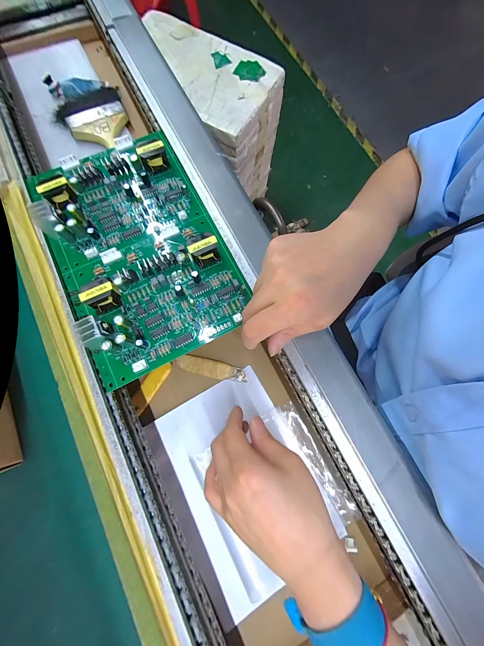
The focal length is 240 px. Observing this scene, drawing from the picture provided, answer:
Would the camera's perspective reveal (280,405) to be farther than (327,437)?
Yes

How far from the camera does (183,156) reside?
28.1 cm

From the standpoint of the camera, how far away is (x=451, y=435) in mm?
161

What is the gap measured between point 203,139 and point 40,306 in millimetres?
249

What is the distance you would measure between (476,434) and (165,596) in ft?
0.81

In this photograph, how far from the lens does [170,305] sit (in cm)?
24.2

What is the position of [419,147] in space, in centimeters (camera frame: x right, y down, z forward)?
(18.2, -17.9, 24.7)

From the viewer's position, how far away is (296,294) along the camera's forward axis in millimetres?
172

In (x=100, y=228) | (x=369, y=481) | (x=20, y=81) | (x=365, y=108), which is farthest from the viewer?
(x=365, y=108)

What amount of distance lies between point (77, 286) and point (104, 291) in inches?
1.78

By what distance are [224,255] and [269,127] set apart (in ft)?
2.47

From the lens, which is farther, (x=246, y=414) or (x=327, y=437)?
(x=246, y=414)

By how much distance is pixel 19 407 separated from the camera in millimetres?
212

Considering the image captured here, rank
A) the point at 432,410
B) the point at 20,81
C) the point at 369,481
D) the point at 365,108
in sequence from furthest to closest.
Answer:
1. the point at 365,108
2. the point at 20,81
3. the point at 369,481
4. the point at 432,410

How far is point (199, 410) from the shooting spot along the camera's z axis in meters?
0.31

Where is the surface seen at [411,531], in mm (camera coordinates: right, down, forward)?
(134, 165, 191)

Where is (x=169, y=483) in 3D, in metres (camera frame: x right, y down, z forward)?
(-0.085, 0.187, 0.282)

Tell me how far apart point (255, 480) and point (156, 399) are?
0.600 feet

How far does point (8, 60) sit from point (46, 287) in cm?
52.8

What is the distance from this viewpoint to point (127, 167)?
0.907 feet

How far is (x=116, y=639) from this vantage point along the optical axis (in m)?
0.17

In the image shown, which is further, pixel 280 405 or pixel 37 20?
pixel 37 20

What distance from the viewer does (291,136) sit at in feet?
4.33
